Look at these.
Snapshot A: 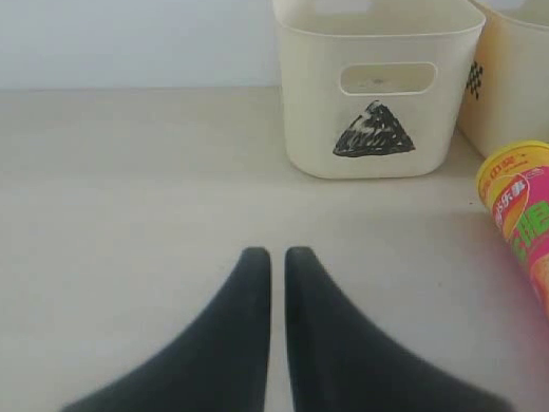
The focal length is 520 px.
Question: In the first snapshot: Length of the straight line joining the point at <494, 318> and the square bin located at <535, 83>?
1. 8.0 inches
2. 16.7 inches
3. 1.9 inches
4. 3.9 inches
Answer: 1

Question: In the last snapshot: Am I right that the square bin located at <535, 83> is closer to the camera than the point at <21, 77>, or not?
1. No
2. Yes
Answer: 2

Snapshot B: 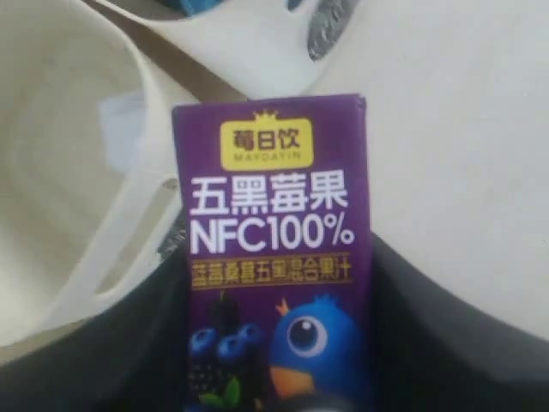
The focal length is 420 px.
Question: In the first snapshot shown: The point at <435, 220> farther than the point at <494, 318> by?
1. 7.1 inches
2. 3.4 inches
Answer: 2

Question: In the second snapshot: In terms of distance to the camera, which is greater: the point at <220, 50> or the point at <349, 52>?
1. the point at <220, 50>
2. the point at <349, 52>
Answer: 2

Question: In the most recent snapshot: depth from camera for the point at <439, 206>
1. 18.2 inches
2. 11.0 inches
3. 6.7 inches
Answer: 2

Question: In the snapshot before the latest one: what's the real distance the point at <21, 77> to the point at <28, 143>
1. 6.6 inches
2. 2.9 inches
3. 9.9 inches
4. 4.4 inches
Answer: 1

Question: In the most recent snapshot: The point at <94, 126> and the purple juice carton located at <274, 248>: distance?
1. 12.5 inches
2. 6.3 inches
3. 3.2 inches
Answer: 1

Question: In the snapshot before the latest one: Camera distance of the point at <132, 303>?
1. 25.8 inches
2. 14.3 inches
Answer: 2

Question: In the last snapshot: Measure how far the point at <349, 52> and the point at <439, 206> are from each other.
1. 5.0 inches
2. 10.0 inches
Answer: 1

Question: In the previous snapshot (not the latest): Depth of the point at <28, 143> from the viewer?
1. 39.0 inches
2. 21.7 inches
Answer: 2

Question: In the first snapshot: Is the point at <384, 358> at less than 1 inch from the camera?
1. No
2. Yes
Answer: 1

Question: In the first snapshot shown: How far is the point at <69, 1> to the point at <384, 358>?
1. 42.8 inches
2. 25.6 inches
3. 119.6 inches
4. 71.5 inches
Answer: 2

